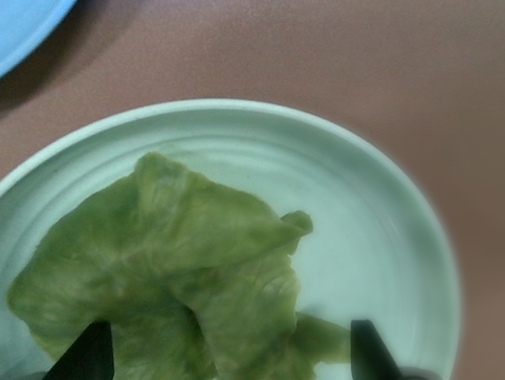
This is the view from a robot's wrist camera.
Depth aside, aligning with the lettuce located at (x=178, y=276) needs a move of 2 centimeters left and 3 centimeters up.
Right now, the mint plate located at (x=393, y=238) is 7 centimeters from the gripper tips.
